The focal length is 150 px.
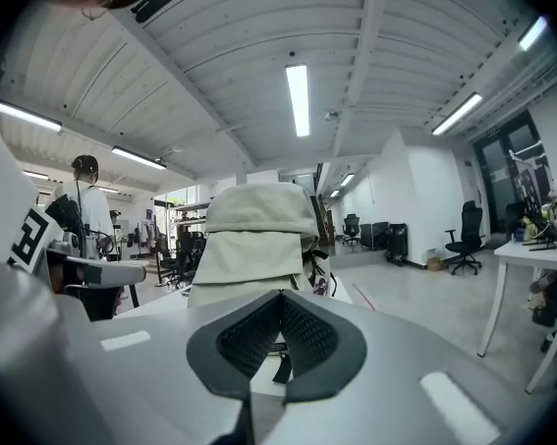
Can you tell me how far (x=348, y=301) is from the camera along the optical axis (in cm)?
44.1

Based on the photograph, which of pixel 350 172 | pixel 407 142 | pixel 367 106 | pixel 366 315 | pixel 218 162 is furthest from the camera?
pixel 350 172

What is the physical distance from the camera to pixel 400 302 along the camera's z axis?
4.460ft

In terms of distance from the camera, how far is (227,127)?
204.8cm

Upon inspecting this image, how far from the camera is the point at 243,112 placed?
1.945 metres

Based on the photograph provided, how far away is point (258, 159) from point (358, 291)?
356.8 centimetres

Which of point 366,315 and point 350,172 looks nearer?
point 366,315

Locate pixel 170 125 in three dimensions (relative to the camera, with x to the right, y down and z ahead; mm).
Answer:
(-1795, -1578, 1829)

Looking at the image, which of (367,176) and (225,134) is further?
(367,176)

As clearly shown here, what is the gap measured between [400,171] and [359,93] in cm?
185.4

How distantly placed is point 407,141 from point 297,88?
2550 millimetres

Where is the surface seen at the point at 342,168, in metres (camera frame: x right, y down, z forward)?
(1.960, -1.656, 4.124)

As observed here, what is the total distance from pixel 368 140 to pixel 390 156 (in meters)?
0.614

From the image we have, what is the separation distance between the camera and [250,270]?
28.3 centimetres

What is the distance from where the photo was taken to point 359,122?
7.256 ft

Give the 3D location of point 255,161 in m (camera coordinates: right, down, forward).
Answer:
(-0.587, -1.563, 3.584)

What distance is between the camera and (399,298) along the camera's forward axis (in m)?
1.444

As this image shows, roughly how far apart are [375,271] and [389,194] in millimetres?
1802

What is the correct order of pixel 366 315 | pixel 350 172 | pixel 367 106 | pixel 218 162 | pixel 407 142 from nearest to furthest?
1. pixel 366 315
2. pixel 367 106
3. pixel 407 142
4. pixel 218 162
5. pixel 350 172

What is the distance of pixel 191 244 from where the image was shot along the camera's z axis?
112.78 inches

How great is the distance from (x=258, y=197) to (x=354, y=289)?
235.3 cm

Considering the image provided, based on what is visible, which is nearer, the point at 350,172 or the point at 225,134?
the point at 225,134

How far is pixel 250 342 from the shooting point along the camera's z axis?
0.071 m
